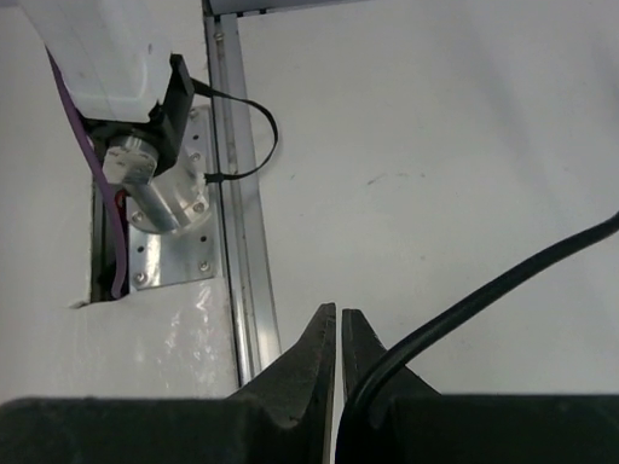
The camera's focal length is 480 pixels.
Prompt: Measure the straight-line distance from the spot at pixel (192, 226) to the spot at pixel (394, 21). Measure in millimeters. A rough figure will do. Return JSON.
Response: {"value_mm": 352}

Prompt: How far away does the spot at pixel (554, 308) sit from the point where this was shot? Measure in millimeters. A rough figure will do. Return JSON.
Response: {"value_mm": 424}

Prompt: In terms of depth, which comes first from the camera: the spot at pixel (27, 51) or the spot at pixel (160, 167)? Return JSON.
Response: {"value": "spot at pixel (160, 167)"}

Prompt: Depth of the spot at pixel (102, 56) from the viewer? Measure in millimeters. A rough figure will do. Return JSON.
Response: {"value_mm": 287}

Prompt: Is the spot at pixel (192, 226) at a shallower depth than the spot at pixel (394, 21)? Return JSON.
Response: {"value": true}

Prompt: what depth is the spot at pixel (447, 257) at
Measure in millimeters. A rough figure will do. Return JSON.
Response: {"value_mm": 450}

